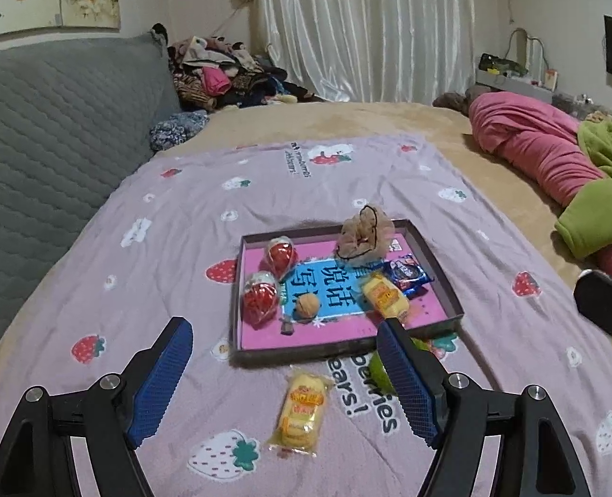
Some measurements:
point [121, 32] z distance from camera	43.4 in
distance point [121, 32] to the yellow snack packet @ [300, 412]	77.3 in
depth at point [397, 168]	29.0 in
